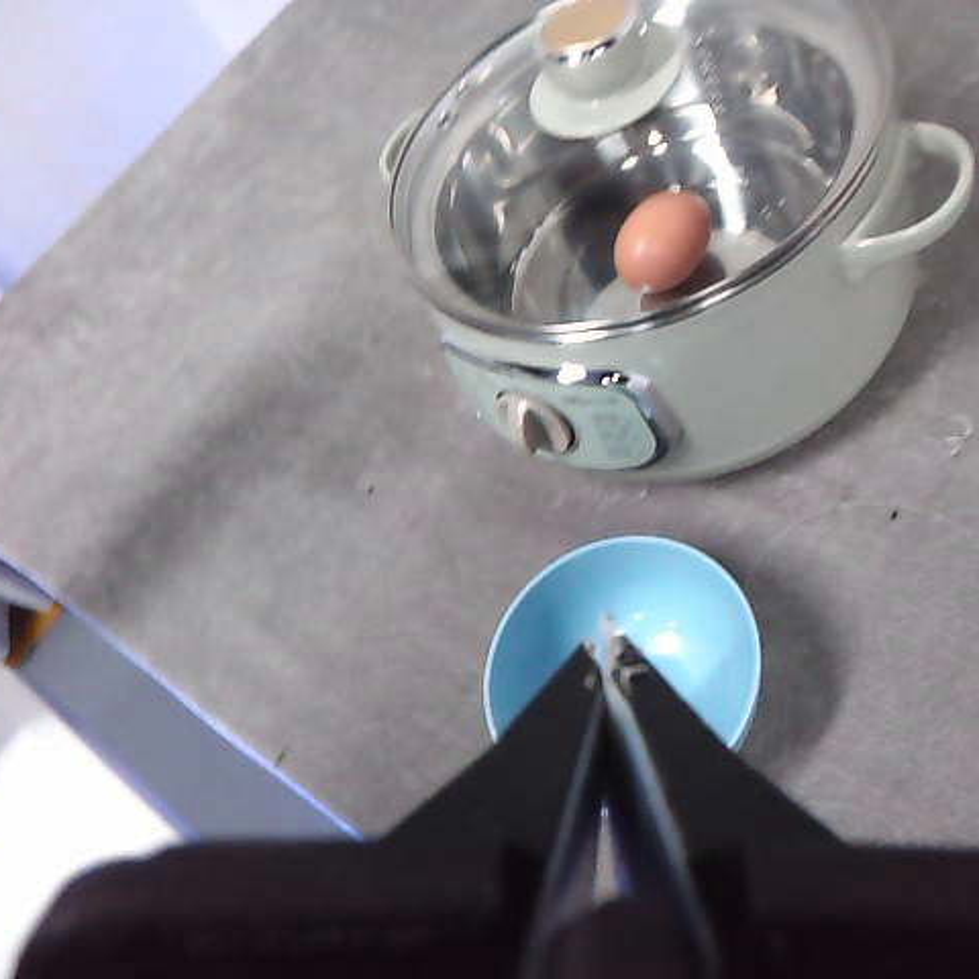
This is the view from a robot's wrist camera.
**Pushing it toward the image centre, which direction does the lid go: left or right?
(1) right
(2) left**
(2)

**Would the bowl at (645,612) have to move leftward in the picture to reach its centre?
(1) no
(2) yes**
(2)

